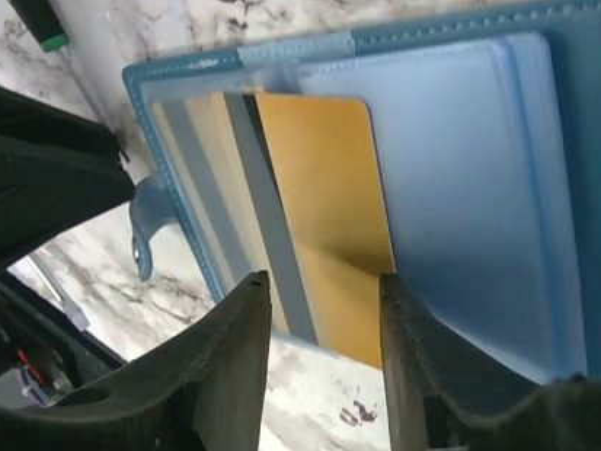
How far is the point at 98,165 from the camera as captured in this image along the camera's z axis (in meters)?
0.200

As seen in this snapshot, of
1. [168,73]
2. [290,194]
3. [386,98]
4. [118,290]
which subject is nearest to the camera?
[386,98]

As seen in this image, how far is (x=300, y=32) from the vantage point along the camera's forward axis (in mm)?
145

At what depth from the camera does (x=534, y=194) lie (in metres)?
0.114

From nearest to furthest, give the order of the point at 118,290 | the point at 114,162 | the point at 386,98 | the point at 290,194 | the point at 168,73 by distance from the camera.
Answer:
1. the point at 386,98
2. the point at 290,194
3. the point at 168,73
4. the point at 114,162
5. the point at 118,290

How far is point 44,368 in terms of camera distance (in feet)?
1.565

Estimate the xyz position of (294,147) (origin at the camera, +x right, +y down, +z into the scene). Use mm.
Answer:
(-1, -20, 150)

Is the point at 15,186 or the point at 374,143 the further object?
the point at 15,186

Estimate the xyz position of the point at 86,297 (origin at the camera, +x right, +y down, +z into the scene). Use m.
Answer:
(-0.128, 0.043, 0.354)

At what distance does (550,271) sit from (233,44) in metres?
0.105

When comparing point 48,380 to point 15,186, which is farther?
point 48,380

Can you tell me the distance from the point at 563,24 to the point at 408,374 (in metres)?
0.070

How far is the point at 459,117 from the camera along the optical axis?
0.116 meters

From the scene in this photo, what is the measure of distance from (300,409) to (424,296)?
0.121 m

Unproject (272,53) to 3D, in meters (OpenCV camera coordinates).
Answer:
(-0.007, -0.046, 0.153)

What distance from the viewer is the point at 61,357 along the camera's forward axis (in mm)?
434

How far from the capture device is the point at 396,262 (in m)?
0.146

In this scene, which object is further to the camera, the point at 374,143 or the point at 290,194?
the point at 290,194

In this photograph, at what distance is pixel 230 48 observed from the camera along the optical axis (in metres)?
0.165

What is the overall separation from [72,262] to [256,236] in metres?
0.197

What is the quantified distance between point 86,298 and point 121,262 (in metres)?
0.079

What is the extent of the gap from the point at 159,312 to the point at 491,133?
0.717 ft

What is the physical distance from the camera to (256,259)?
0.622 feet
